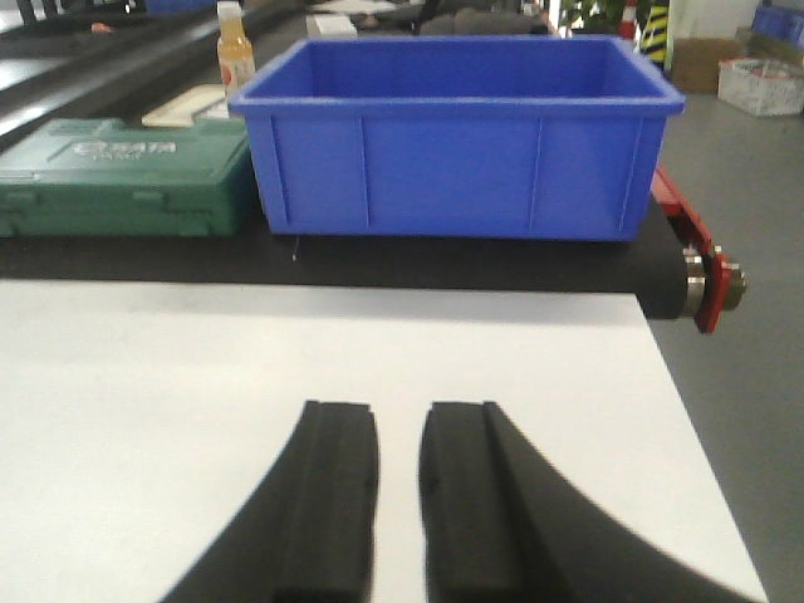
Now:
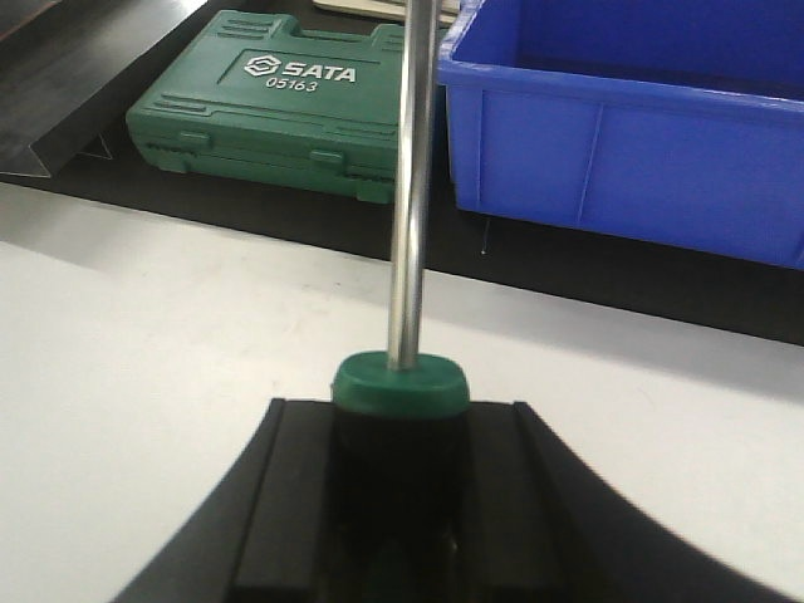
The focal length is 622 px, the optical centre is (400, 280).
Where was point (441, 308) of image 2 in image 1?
[262, 308]
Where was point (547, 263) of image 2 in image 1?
[349, 264]
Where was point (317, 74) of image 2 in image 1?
[141, 149]
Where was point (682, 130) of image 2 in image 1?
[421, 129]
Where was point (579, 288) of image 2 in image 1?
[378, 279]
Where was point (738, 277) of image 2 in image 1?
[495, 251]
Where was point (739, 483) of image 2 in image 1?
[510, 378]
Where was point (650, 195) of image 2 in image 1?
[415, 191]
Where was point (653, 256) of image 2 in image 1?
[431, 246]
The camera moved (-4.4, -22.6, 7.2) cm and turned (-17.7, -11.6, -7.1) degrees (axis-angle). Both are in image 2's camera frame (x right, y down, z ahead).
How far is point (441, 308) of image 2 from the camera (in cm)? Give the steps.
Same point in image 1: (262, 308)
Lens distortion: small
Without the rotation = (262, 308) rotated by (17.7, 11.6, 7.1) degrees = (398, 104)
Disparity in y = 104 - 308 = -204 px
Pixels from centre = 104 - 280 = -176 px
Depth = (focal length * move down - pixels from centre * move ahead) / disparity = (622 * (-22.6) - (-176) * 7.2) / (-204) = (-14057.2 - (-1267.2)) / (-204) = -12790 / (-204) = 62.7 cm
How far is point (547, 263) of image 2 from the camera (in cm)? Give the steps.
Same point in image 1: (349, 264)
Lens distortion: small
Without the rotation = (349, 264) rotated by (17.7, 11.6, 7.1) degrees = (492, 64)
Disparity in y = 64 - 263 = -199 px
Pixels from centre = 64 - 280 = -216 px
Depth = (focal length * move down - pixels from centre * move ahead) / disparity = (622 * (-22.6) - (-216) * 7.2) / (-199) = (-14057.2 - (-1555.2)) / (-199) = -12502 / (-199) = 62.8 cm
